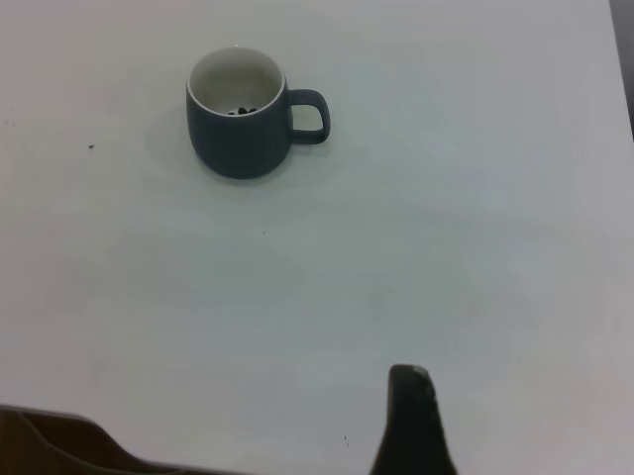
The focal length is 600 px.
Input: 300 mm: is pixel <408, 188> farther than that from the camera? Return a boolean.
Output: true
Input: 200 mm: is pixel <608, 214> farther than that from the camera? Return a boolean.
Output: true
Input: 400 mm: is pixel <573, 253> farther than that from the camera? Return a boolean.
Output: true
Input: 400 mm: is pixel <216, 260> farther than that from the camera? Return a boolean.
Output: true
Input: 200 mm: is pixel <238, 438> farther than that from the camera? Return a boolean.
Output: true
